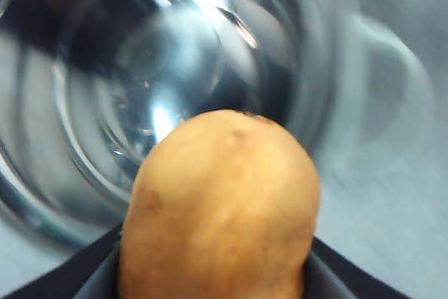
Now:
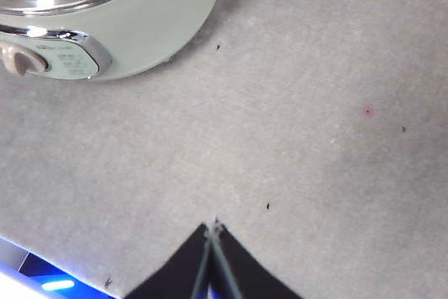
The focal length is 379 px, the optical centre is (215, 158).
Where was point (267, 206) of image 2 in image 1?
out of view
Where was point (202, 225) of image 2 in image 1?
on the gripper
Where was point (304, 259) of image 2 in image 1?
out of view
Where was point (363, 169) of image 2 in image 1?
out of view
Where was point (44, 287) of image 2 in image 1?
out of view
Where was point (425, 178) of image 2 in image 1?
out of view
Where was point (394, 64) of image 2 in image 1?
out of view
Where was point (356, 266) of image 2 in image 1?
out of view
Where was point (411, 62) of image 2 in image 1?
out of view
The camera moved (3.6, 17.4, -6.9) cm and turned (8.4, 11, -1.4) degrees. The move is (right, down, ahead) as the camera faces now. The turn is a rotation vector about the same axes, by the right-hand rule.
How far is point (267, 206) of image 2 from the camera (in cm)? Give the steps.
Same point in image 1: out of view, so can't triangulate
Estimated depth ≈ 36.3 cm
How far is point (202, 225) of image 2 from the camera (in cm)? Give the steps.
Same point in image 1: it moves with the camera, so can't triangulate
Estimated depth ≈ 13.6 cm
